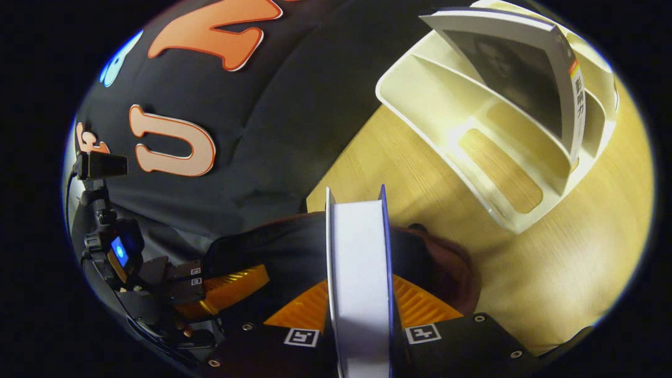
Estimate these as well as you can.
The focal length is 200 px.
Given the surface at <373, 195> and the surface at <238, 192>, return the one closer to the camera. The surface at <373, 195>.
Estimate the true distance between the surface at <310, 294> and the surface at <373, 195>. About 36.2cm.
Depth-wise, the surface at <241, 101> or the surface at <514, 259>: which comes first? The surface at <514, 259>.
